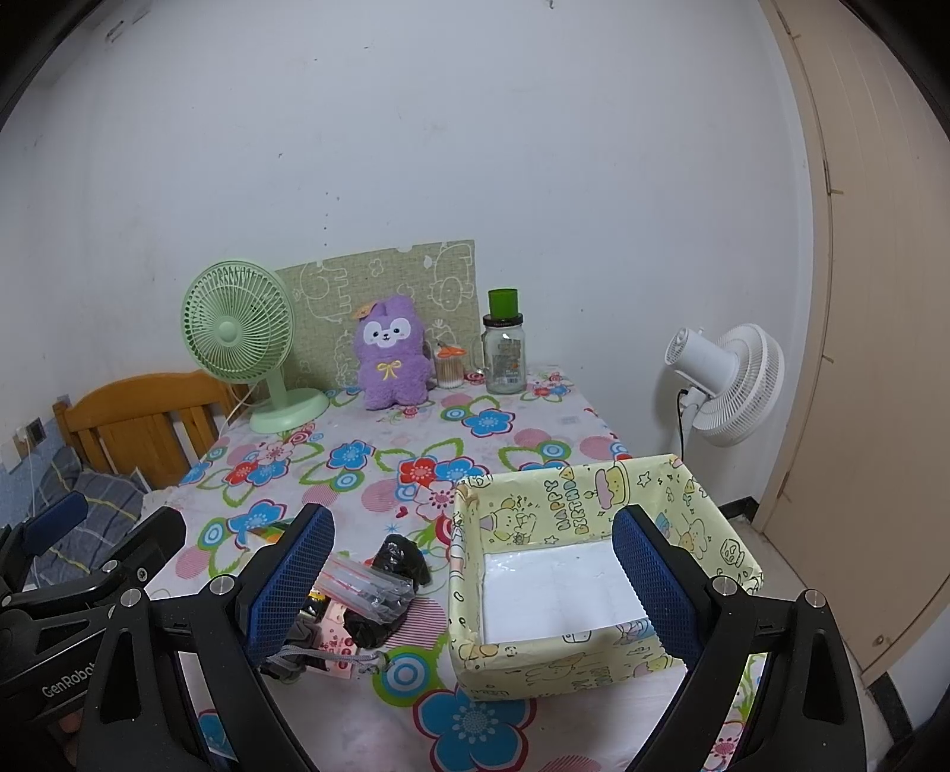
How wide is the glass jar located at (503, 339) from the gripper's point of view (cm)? 7.4 cm.
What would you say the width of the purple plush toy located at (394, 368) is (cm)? 12.7 cm.
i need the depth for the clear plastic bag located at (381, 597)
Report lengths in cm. 23.4 cm.
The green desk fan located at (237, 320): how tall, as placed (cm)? 30.2 cm.
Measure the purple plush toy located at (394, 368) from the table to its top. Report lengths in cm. 16.3 cm.
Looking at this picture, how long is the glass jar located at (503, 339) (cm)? 13.7 cm.
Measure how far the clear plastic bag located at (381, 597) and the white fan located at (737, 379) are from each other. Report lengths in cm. 75.6 cm.
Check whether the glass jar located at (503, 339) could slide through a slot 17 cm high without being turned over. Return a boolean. True
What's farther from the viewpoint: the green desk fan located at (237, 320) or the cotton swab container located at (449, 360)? The cotton swab container.
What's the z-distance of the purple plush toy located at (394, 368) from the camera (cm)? 64.4 cm.
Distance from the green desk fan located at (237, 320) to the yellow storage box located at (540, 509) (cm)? 51.7 cm.
